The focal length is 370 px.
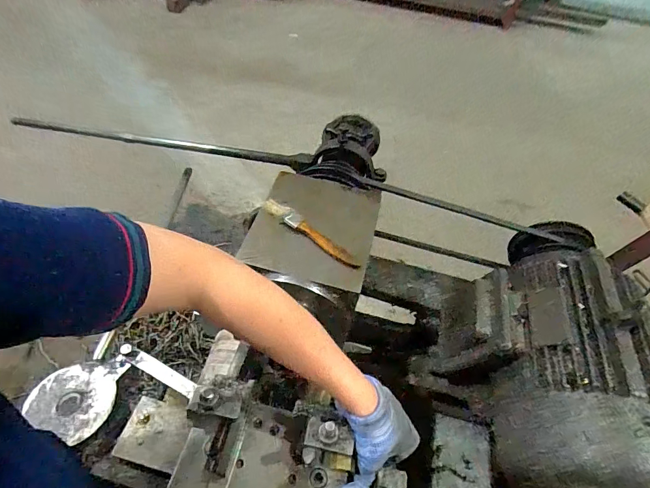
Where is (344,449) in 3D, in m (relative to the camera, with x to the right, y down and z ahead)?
(0.020, 0.211, 0.375)

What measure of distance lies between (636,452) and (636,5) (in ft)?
4.920

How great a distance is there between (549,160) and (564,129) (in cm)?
16.5

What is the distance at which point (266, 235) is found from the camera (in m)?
0.469

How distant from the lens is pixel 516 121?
4.879 ft

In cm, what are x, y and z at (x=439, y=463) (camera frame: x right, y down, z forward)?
(26.1, 50.0, 83.3)

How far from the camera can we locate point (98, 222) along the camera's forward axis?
24.8cm

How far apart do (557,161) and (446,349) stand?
1.446 m

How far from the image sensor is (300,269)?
437mm

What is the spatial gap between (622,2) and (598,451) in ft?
4.832

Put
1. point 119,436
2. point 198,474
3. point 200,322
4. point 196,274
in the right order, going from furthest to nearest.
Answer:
point 200,322 > point 119,436 > point 198,474 > point 196,274

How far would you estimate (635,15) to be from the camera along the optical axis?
1.227m

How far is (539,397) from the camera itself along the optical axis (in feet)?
1.379

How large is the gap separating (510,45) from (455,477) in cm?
129.5

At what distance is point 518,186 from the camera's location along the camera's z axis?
5.641 feet

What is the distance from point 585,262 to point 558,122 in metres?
1.209

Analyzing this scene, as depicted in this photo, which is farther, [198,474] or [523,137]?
[523,137]

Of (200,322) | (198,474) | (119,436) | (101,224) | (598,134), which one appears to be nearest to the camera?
(101,224)

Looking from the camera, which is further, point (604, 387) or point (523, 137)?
point (523, 137)

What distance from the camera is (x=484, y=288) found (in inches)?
19.88

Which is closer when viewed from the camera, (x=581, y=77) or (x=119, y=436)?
(x=119, y=436)

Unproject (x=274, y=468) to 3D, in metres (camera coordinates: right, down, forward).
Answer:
(-0.054, 0.241, 0.393)

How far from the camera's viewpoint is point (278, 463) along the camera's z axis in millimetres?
396
